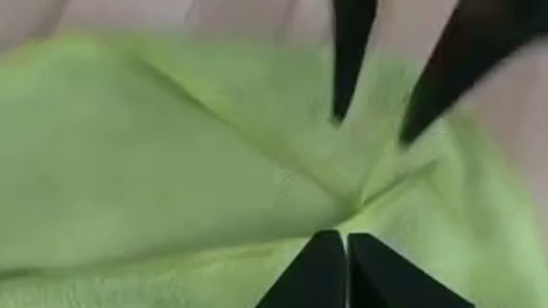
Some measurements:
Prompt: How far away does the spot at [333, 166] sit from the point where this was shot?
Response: 0.253 meters

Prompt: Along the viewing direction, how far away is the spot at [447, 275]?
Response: 0.252 meters

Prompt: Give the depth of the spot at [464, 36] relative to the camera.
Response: 0.202 meters

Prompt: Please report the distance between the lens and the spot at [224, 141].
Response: 0.243 meters

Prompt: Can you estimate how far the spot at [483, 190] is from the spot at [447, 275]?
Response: 0.045 meters

